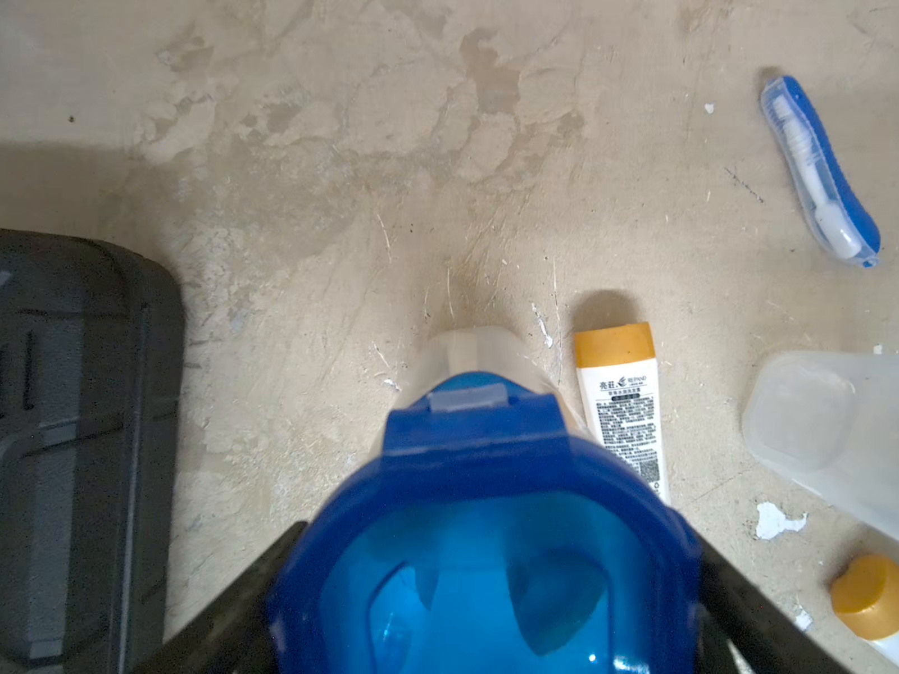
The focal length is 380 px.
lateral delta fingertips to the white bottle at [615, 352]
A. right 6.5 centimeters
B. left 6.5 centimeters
A
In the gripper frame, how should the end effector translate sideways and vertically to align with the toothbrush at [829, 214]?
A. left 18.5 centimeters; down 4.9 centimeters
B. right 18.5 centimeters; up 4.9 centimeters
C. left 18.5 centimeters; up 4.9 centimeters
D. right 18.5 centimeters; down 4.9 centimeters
B
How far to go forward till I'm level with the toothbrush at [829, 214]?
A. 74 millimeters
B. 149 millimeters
B
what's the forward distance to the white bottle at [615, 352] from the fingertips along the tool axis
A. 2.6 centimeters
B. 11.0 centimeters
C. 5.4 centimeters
B
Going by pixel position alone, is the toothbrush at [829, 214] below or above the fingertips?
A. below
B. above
B
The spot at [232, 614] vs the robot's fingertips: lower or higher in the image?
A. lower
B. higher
A
